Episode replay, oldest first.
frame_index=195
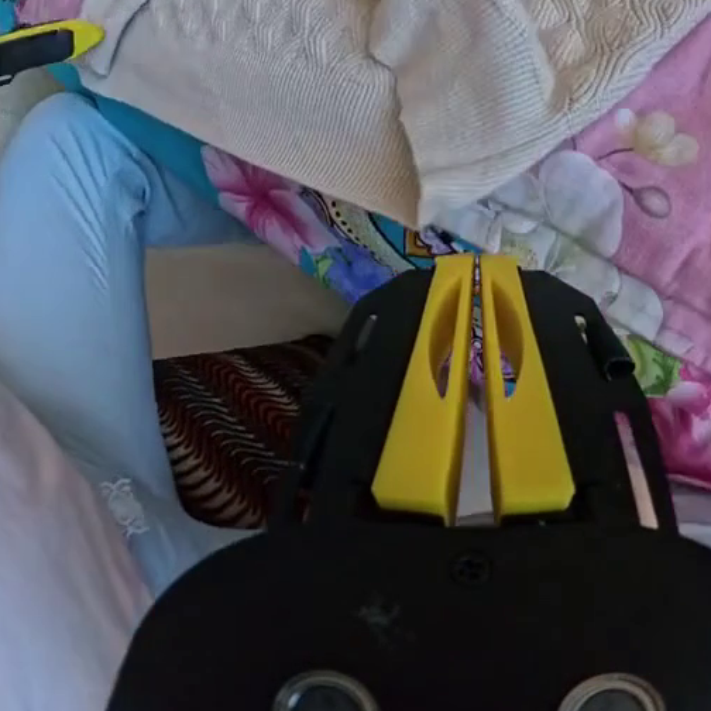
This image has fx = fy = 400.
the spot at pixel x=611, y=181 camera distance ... 135 mm
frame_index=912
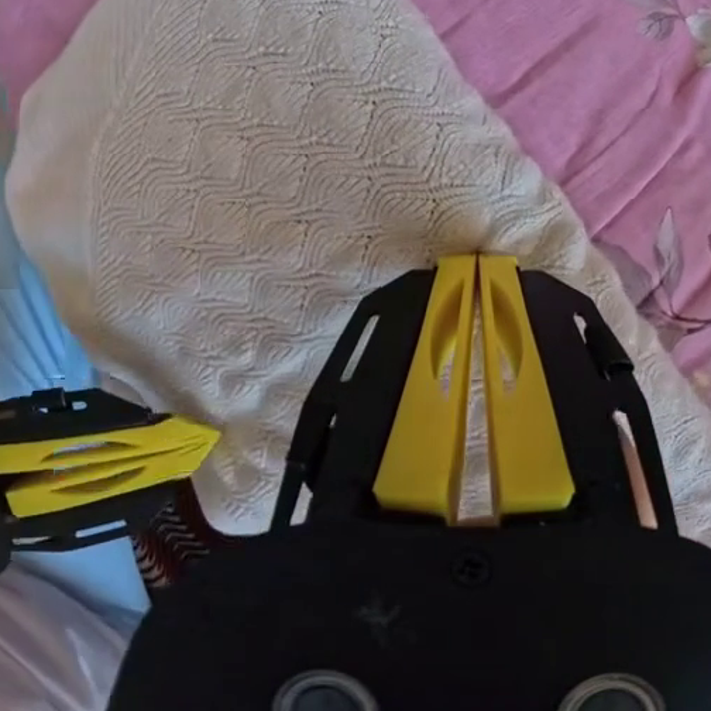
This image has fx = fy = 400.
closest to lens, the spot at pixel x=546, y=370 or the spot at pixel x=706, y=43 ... The spot at pixel x=546, y=370
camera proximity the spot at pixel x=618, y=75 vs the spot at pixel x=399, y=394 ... The spot at pixel x=399, y=394
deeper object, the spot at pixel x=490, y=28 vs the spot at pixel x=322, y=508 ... The spot at pixel x=490, y=28
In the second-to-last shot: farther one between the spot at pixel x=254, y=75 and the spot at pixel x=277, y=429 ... The spot at pixel x=277, y=429
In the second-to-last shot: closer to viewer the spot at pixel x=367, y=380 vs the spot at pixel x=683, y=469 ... The spot at pixel x=367, y=380
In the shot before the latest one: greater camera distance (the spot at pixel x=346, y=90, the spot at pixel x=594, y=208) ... The spot at pixel x=346, y=90
